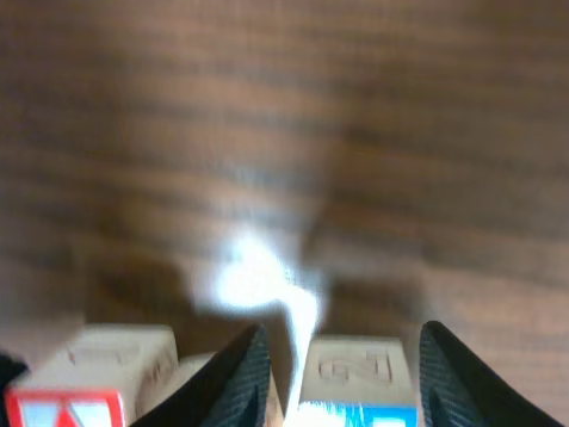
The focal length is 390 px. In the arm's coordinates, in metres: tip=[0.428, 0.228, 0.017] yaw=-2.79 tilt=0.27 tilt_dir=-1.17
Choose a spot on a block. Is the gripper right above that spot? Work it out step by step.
Block: pixel (357, 393)
Going straight down, the gripper lands at: (339, 308)
Gap right in the picture ≈ 0.005 m
Gap up in the picture ≈ -0.010 m
Picture right, in the arm's axes = (cos(yaw), sin(yaw)) = (cos(-2.79), sin(-2.79)) = (-0.939, -0.344)
Picture up, in the arm's axes = (-sin(yaw), cos(yaw)) = (0.344, -0.939)
Move = gap right · picture right + gap up · picture up = 0.005 · (-0.939, -0.344) + (-0.010) · (0.344, -0.939) = (-0.008, 0.008) m
Goal = tip + move = (0.428, 0.228) + (-0.008, 0.008) = (0.420, 0.236) m
Distance to move = √((-0.008)² + 0.008²) = 0.011 m
Lined up (within 0.02 m)? 0.011 < 0.02, so yes
